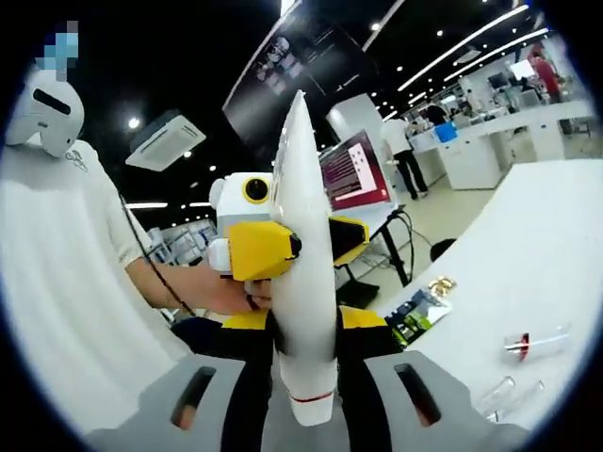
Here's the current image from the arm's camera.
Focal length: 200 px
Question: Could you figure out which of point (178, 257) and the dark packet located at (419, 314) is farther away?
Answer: Point (178, 257).

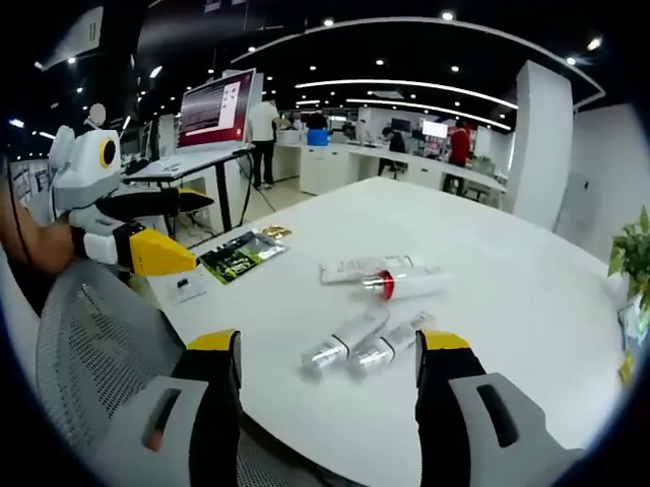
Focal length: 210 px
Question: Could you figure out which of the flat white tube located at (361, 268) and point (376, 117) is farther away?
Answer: Point (376, 117).

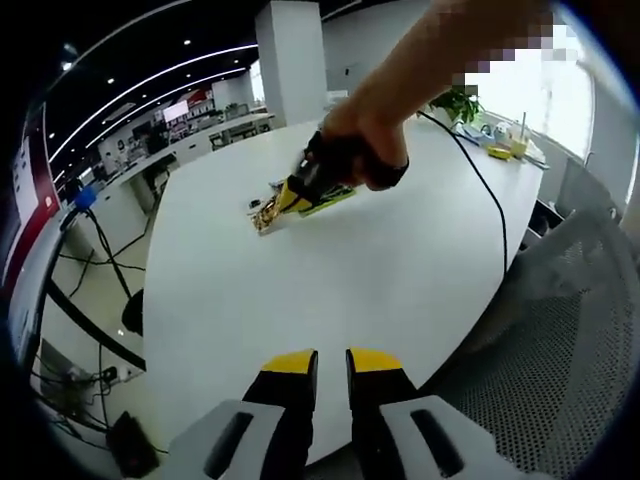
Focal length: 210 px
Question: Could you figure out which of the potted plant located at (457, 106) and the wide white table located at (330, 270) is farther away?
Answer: The potted plant.

